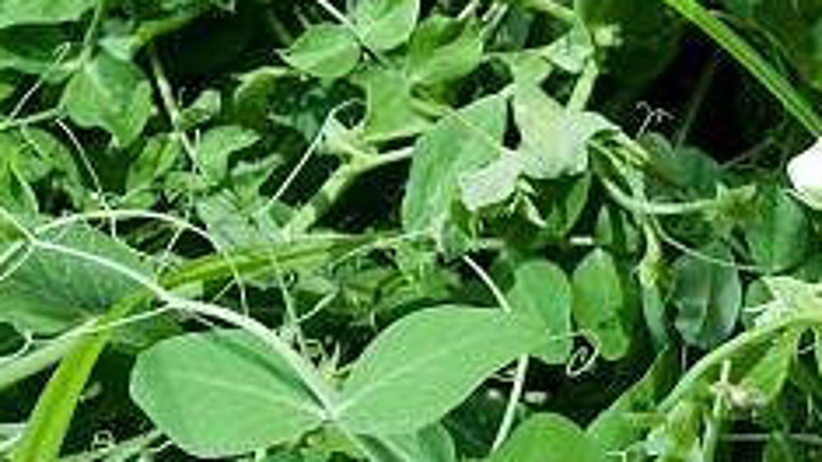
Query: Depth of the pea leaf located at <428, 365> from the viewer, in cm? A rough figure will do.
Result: Somewhere near 66 centimeters.
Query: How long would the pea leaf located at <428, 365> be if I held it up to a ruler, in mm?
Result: About 38 millimeters, I think.
